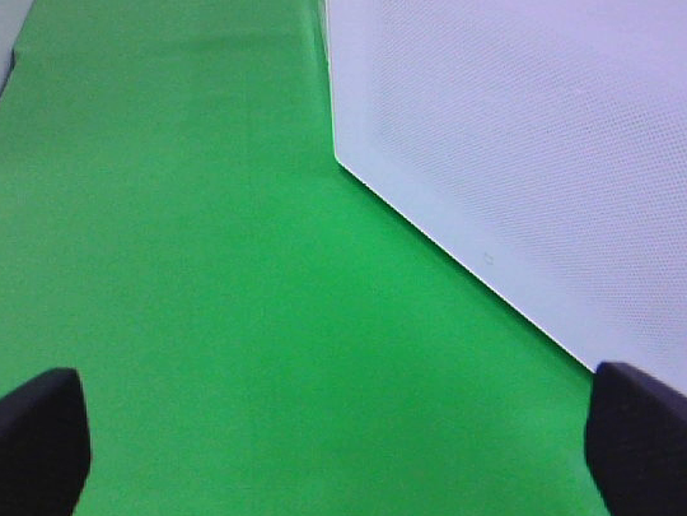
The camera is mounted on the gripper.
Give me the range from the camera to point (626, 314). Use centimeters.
approx. 35.0 cm

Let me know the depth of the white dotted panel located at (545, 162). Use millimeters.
approx. 343 mm

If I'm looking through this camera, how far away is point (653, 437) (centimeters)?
approx. 10.1 cm

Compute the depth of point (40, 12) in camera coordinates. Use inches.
approx. 29.5 in

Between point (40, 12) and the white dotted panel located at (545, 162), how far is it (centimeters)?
approx. 66.6 cm

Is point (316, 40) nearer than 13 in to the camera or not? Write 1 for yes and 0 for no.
0

